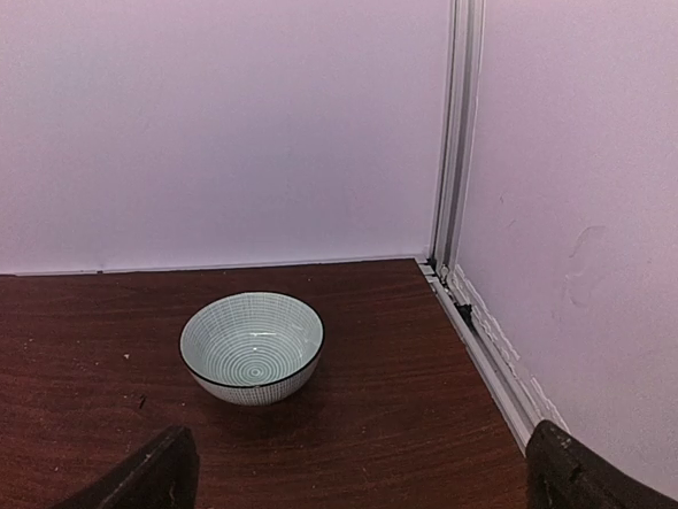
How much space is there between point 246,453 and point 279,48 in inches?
15.79

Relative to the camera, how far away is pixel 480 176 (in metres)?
0.432

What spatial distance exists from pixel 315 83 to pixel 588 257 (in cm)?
33.8

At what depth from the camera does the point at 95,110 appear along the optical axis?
0.393 metres

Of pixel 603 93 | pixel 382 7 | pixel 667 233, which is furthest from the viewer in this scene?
pixel 382 7

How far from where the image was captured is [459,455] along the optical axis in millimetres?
251

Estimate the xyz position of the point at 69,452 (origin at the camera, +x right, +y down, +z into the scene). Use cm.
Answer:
(-21.3, 15.6, 22.9)

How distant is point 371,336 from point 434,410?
10.7 cm

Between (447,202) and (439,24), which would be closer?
(439,24)

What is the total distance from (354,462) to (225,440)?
0.318ft

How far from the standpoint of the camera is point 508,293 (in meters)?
0.394

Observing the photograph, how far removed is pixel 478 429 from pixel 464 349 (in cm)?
9.6

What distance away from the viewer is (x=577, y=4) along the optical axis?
226 millimetres

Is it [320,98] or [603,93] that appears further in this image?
[320,98]

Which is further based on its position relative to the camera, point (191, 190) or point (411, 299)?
point (191, 190)

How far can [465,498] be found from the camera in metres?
0.219

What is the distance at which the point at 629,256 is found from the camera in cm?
22.1

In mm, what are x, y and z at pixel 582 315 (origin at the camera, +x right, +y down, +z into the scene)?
(200, 52, 276)

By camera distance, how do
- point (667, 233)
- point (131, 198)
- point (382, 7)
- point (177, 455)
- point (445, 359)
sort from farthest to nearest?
point (131, 198)
point (382, 7)
point (445, 359)
point (667, 233)
point (177, 455)

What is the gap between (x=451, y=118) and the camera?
1.447 feet

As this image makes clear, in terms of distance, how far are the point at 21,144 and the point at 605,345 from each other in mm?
687

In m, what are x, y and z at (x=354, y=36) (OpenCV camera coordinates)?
(0.016, -0.248, 0.396)

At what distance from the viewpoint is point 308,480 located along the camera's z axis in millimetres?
236
